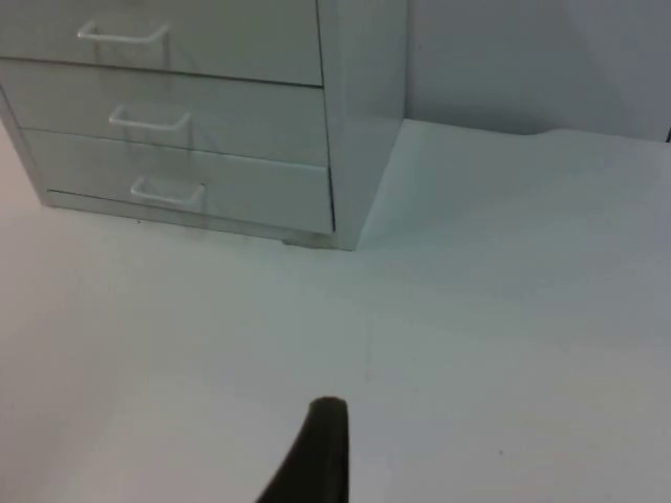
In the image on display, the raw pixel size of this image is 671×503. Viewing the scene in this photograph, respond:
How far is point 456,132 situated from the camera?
771 mm

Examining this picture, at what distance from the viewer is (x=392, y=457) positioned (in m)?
0.461

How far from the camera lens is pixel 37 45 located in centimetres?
54.2

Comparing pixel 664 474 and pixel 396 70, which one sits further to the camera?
pixel 396 70

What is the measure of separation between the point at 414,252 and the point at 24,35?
0.390m

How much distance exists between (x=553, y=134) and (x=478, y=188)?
144mm

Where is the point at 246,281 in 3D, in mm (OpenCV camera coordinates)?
(-82, 11, 599)

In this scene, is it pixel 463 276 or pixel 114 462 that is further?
pixel 463 276

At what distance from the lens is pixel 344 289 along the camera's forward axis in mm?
585

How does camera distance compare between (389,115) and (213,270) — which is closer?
(213,270)

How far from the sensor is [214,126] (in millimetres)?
559

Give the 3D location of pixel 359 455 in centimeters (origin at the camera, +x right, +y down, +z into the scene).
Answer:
(1.8, 13.4, 46.3)

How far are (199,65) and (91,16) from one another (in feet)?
0.299

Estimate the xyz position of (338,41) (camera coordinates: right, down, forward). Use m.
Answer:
(0.003, -0.170, 0.478)

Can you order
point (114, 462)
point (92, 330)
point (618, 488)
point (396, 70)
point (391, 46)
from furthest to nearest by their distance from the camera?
point (396, 70)
point (391, 46)
point (92, 330)
point (114, 462)
point (618, 488)

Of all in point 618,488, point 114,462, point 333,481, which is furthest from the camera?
point 114,462

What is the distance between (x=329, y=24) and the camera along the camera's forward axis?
0.468 m

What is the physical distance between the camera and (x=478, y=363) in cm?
51.8

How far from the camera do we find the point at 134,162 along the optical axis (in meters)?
0.612

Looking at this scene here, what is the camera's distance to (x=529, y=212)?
25.80 inches

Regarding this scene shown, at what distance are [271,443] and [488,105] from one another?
20.13 inches

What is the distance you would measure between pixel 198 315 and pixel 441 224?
0.845ft

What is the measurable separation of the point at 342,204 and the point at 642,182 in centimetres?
33.4
